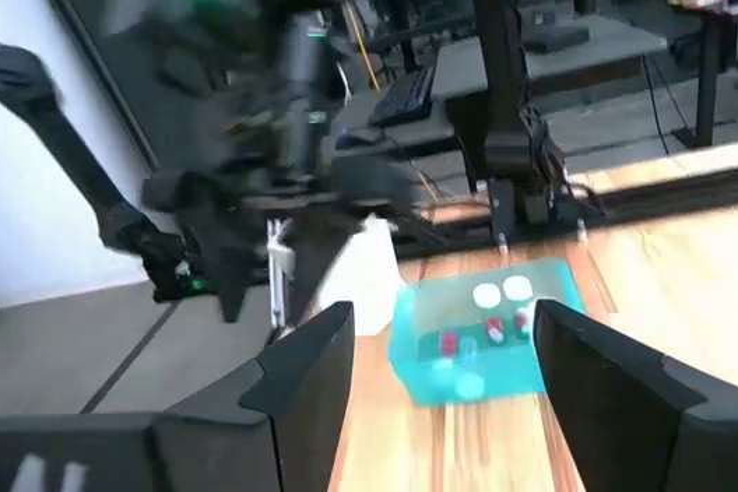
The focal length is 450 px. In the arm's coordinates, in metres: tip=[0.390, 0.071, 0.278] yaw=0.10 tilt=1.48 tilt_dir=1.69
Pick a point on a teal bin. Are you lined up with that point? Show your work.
Teal bin: pixel (456, 365)
Where the gripper would land if lowered straight down: below the picture
Offset right in the picture ≈ -0.020 m
Offset up in the picture ≈ 0.222 m
Picture right, in the arm's axes = (cos(yaw), sin(yaw)) = (cos(0.10), sin(0.10)) = (0.995, 0.100)
Picture up, in the arm's axes = (-sin(yaw), cos(yaw)) = (-0.100, 0.995)
Move = offset right × picture right + offset up × picture up = -0.020 × (0.995, 0.100) + 0.222 × (-0.100, 0.995) = (-0.042, 0.219) m
Target = tip + move = (0.390, 0.071) + (-0.042, 0.219) = (0.348, 0.290) m
Distance to move = √((-0.042)² + 0.219²) = 0.223 m
Lined up (within 0.02 m)? 0.223 ≥ 0.02, so no
